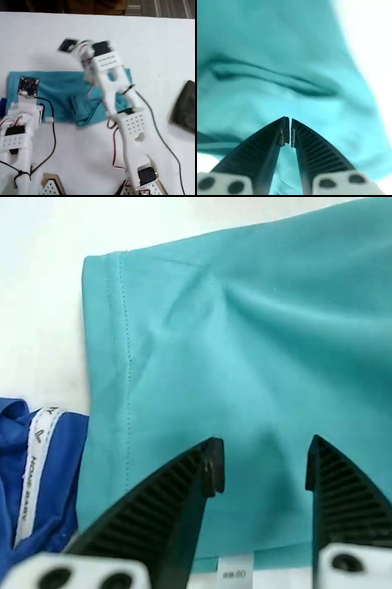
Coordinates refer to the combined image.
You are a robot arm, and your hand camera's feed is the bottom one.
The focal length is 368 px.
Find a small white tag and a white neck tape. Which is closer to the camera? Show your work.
Small white tag: at (235, 574), depth: about 14.5 cm
White neck tape: at (35, 458), depth: about 16.5 cm
Depths: 14.5 < 16.5
Answer: small white tag
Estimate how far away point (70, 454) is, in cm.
16.4
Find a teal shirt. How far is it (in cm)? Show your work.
Position in the image: (306, 344)
Opposite edges: (288, 218), (288, 547)
Span in the image = 547 - 218 = 329 px
Real span: about 15.2 cm
Depth = focal length * real span / span in the image = 368 * 15.2 / 329 = 17.0 cm
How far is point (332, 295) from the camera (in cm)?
16.9
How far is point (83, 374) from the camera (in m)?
0.188
